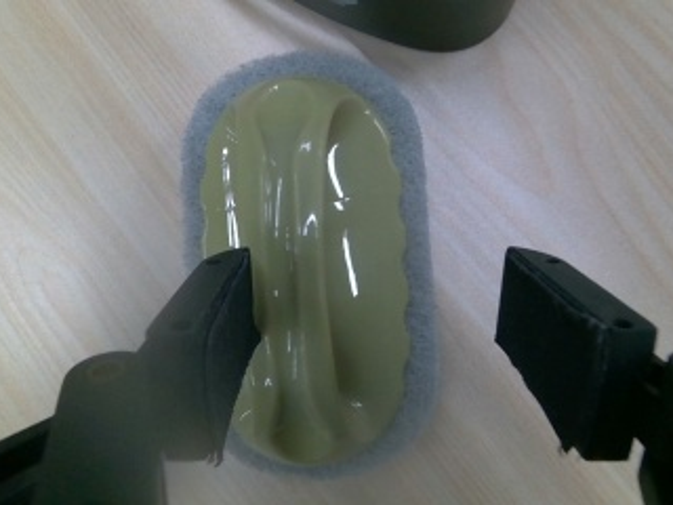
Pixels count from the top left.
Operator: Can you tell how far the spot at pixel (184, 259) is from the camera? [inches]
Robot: 6.6in
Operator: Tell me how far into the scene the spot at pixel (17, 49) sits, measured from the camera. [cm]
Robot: 17.4cm
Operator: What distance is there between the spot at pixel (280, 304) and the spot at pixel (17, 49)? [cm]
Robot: 15.5cm
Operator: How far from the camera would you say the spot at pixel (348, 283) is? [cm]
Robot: 13.0cm
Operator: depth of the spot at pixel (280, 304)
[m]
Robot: 0.112m
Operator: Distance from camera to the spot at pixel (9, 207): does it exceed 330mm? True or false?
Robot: False
